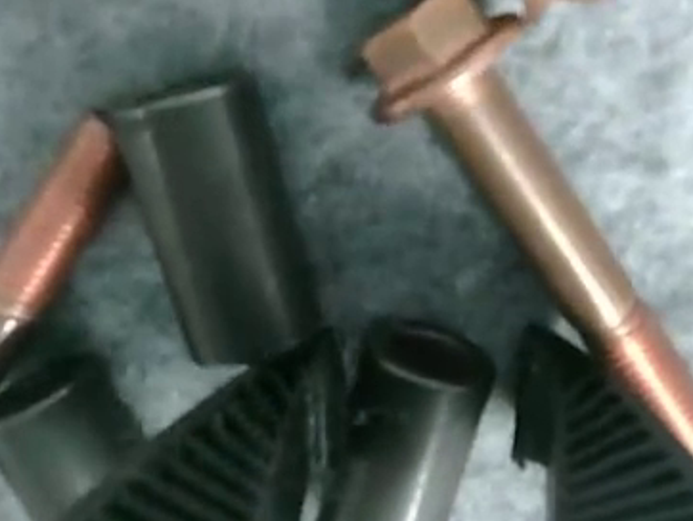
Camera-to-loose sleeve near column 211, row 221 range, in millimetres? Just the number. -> 119
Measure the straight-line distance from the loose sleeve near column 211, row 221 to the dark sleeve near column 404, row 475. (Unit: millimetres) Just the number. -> 45
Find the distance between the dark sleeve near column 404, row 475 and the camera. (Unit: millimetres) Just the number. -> 125
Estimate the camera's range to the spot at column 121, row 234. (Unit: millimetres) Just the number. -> 139
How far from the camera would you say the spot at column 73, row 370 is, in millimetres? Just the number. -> 142
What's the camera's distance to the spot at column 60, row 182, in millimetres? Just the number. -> 127
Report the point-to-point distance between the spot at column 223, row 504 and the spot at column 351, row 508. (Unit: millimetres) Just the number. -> 40
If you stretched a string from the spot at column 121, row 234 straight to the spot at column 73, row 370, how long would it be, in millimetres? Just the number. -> 23
